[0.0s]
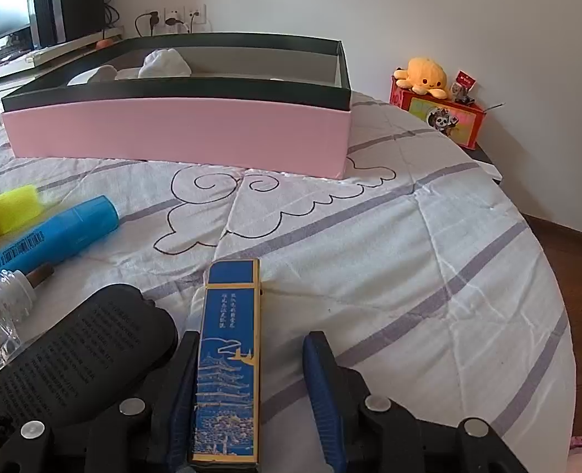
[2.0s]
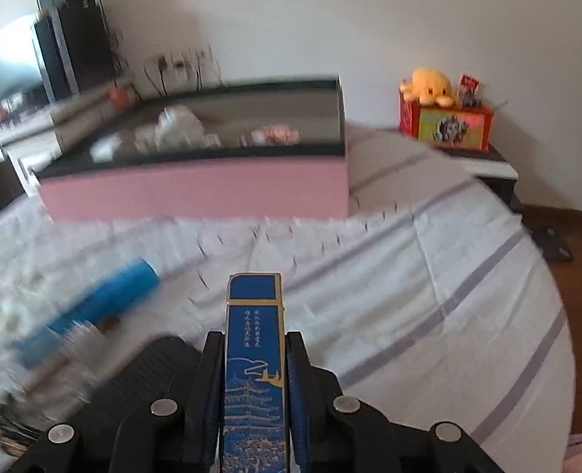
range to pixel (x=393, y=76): 1174 millimeters
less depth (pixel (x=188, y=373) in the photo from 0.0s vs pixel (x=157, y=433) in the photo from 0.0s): Pixel (x=157, y=433) in the photo from 0.0s
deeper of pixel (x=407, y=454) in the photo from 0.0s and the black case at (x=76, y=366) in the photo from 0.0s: The black case at (x=76, y=366) in the photo from 0.0s
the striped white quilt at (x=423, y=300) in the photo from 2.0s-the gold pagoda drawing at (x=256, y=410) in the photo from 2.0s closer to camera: The gold pagoda drawing
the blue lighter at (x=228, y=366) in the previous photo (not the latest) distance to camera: 95 millimeters
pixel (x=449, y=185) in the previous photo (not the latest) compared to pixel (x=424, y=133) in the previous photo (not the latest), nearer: Pixel (x=449, y=185) in the previous photo (not the latest)
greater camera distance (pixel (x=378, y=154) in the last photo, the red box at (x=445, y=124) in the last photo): The red box at (x=445, y=124) in the last photo
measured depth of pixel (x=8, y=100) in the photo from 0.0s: 191 millimeters
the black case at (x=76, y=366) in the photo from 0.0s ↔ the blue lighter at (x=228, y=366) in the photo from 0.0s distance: 54 millimeters
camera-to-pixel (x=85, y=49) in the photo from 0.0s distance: 917 millimeters
